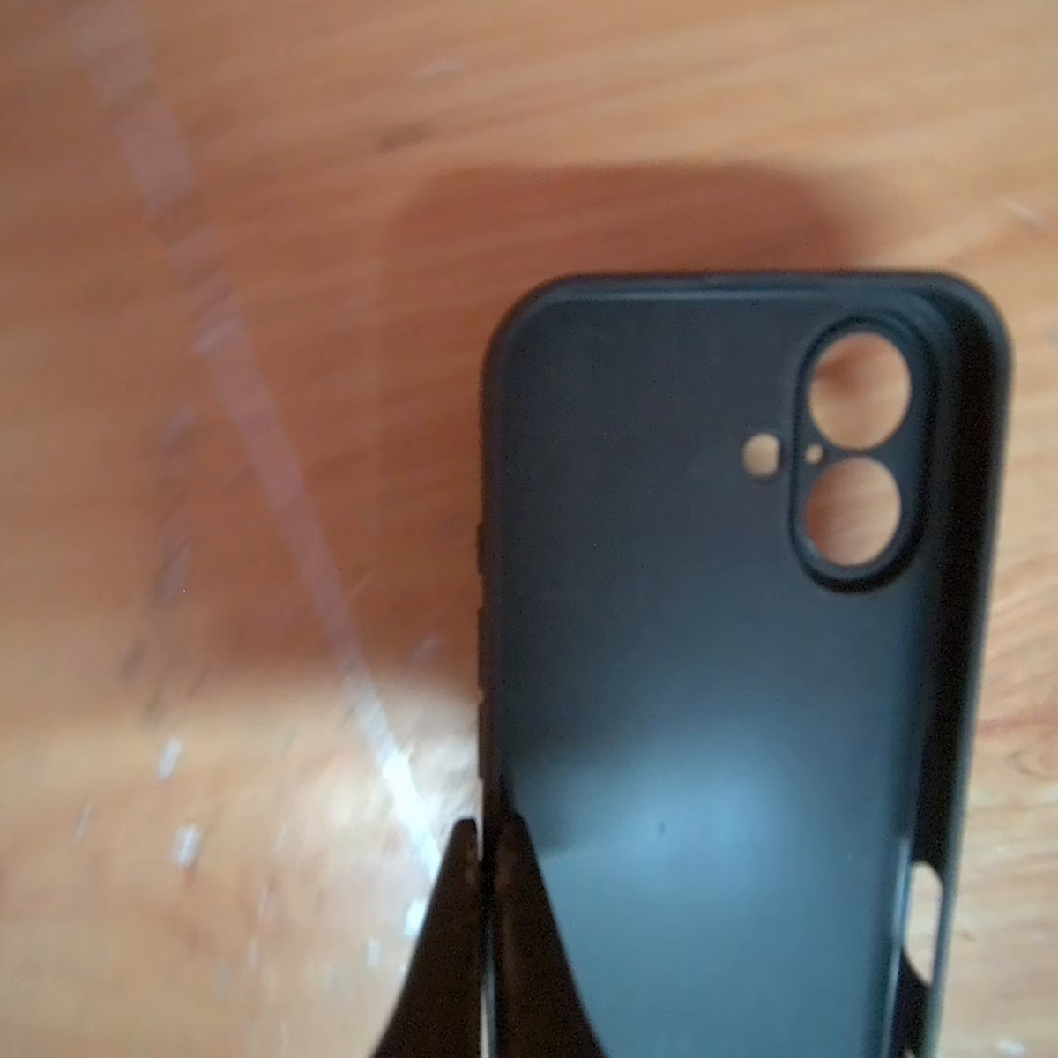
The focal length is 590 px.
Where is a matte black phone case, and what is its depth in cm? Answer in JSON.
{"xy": [732, 692], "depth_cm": 10.9}
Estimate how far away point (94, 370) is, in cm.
10.2
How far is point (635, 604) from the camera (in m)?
0.11
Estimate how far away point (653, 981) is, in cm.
11.8
